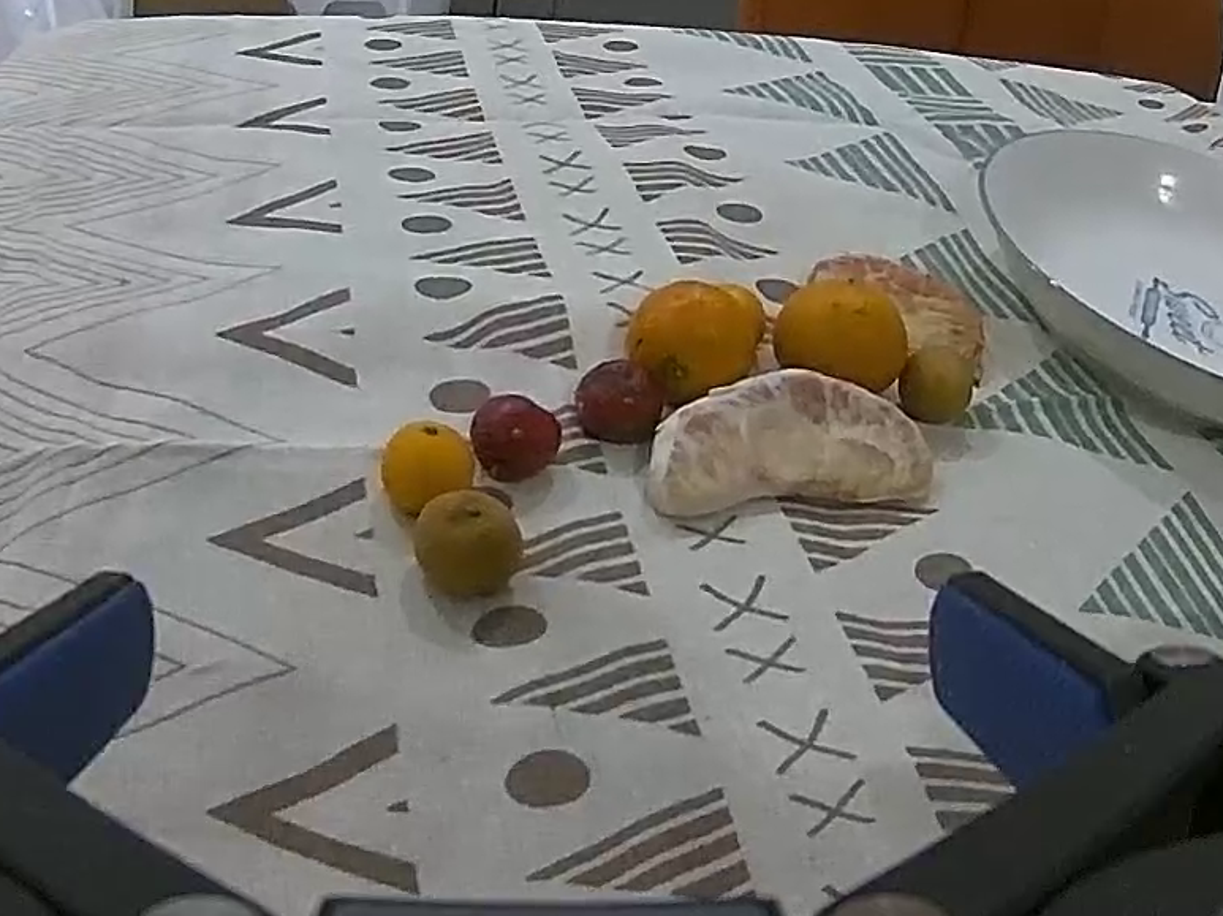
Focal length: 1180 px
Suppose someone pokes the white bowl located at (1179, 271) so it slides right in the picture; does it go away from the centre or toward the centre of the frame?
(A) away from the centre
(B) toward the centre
(A) away from the centre

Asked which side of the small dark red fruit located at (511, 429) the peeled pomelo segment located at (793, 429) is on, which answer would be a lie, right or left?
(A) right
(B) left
(B) left

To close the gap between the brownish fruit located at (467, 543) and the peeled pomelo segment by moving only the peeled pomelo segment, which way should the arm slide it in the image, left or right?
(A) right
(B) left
(B) left

